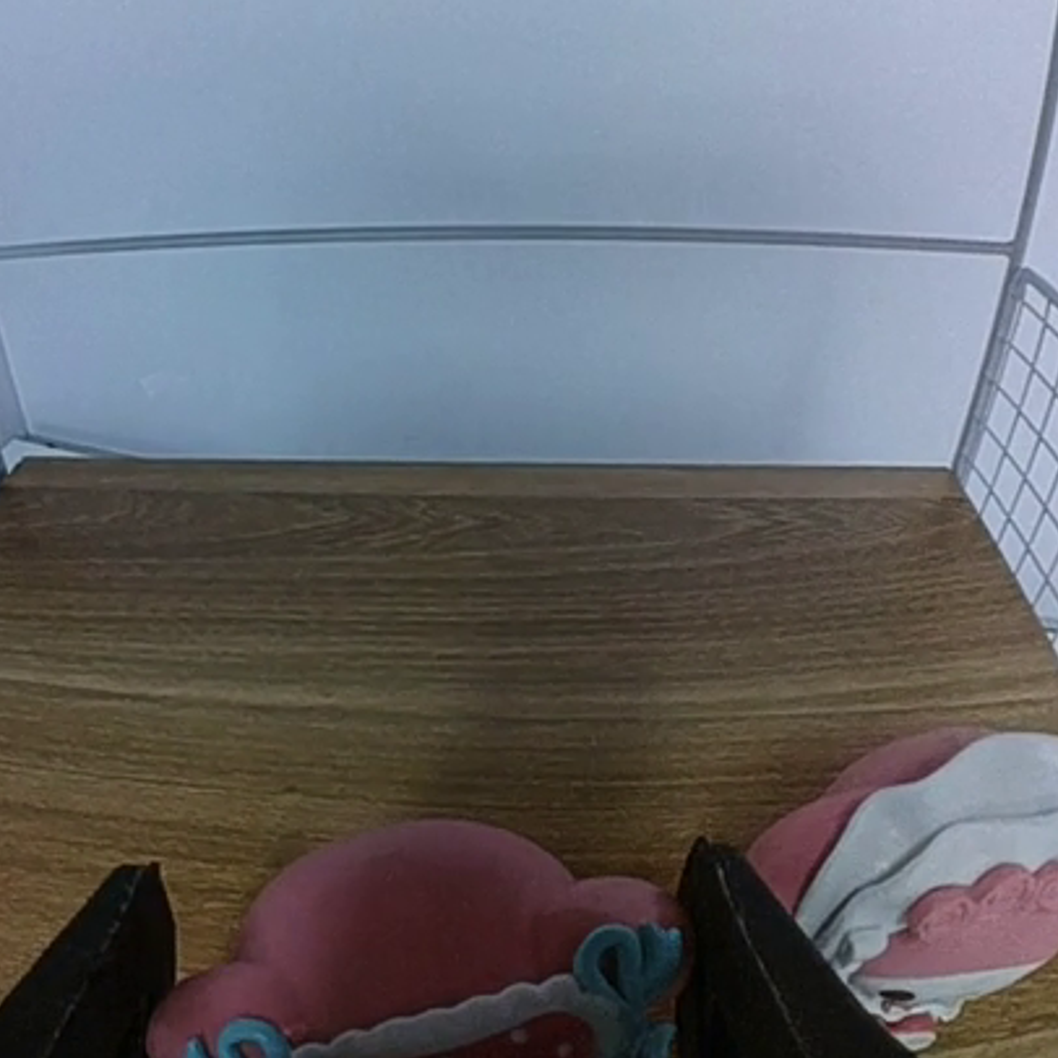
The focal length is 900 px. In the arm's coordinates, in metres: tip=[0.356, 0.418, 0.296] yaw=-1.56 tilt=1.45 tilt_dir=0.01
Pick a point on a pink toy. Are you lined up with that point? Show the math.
Pink toy: pixel (413, 949)
Spot straight below the gripper: (413, 911)
Gap right in the picture ≈ 0.001 m
Gap up in the picture ≈ -0.014 m
Picture right, in the arm's axes = (cos(yaw), sin(yaw)) = (cos(-1.56), sin(-1.56)) = (0.011, -1.000)
Picture up, in the arm's axes = (-sin(yaw), cos(yaw)) = (1.000, 0.011)
Move = gap right * picture right + gap up * picture up = 0.001 * (0.011, -1.000) + (-0.014) * (1.000, 0.011) = (-0.014, -0.001) m
Goal = tip + move = (0.356, 0.418) + (-0.014, -0.001) = (0.342, 0.417) m
Length of the move = sqrt((-0.014)^2 + (-0.001)^2) = 0.014 m
Lined up (within 0.02 m)? 0.014 < 0.02, so yes
